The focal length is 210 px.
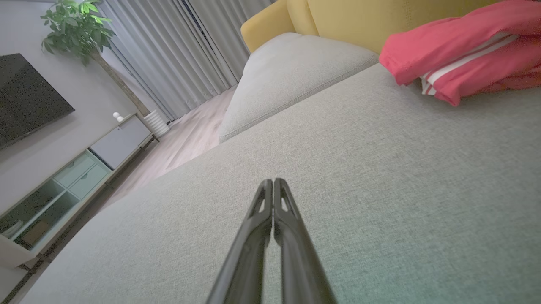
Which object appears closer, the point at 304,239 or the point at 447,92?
the point at 304,239

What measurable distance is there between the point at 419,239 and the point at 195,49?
3.971 metres

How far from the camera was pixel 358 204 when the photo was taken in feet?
0.577

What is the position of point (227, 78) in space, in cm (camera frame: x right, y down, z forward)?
(-74.2, -155.2, 356.8)

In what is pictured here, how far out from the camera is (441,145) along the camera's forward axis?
0.179 metres

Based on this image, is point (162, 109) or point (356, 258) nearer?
point (356, 258)

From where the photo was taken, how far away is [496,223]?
12.3cm

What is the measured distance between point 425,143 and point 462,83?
2.38 inches

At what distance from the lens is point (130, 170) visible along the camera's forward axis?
253.9 cm

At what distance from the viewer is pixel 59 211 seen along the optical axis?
5.690 feet

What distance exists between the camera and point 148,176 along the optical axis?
194.6 cm

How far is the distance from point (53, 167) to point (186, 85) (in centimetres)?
230.0

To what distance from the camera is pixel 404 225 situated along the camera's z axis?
0.149 meters

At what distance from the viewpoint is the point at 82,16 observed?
2.423 metres

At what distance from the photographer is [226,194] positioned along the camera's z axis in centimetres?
27.2

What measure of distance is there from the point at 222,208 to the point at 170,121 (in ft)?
13.934

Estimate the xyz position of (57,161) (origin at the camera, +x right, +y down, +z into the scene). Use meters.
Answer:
(-2.171, -0.069, 2.027)

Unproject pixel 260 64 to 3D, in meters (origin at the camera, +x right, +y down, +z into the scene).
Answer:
(-0.058, -0.572, 1.133)

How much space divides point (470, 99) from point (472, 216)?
5.53 inches

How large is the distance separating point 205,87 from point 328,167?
391.8 centimetres

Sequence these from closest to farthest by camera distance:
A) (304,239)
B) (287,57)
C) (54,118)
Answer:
(304,239) → (287,57) → (54,118)

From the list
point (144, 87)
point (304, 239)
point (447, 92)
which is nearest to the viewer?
point (304, 239)

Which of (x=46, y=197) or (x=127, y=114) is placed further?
(x=127, y=114)
